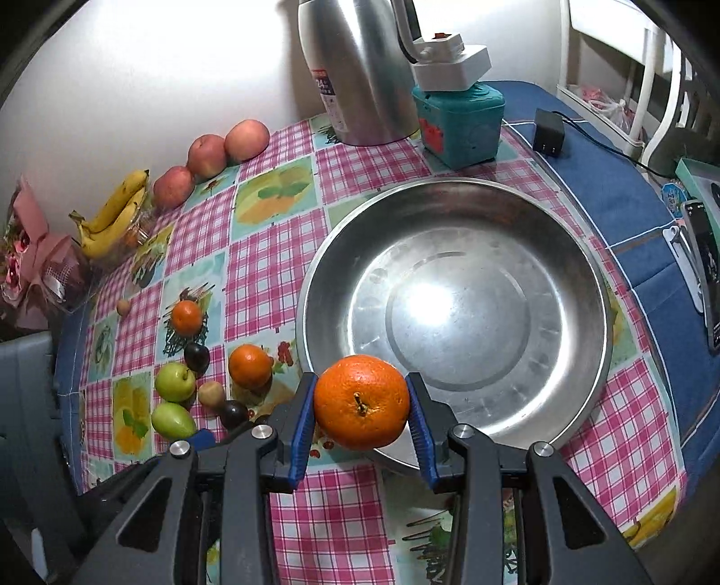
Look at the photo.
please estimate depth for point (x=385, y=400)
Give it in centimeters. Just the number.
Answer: 9.7
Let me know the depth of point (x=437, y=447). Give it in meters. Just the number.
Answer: 0.071
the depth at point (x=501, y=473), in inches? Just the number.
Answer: 2.2
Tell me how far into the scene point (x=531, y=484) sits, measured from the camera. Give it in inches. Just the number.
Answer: 2.1
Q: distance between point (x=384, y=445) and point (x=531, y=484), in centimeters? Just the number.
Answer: 5.8
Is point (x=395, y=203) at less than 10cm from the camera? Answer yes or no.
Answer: No.
